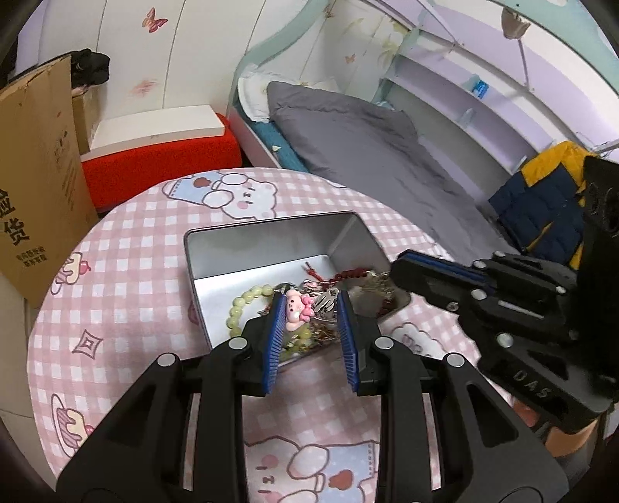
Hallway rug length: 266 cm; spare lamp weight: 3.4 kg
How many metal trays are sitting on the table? There is one metal tray on the table.
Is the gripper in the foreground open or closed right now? The gripper is open, with a gap between its two jaws.
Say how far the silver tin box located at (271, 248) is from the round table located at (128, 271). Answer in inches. 5.1
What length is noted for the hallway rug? The hallway rug is noted as 266 cm long.
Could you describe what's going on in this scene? A black gripper with blue-tipped jaws is reaching toward a metal tray of beaded jewelry and small trinkets on a round table with a checked, cartoon-patterned cloth. Behind the table is a bed with grey bedding, with pale purple shelves along the wall. A cardboard box stands on the left, and a navy and yellow garment hangs on the right.
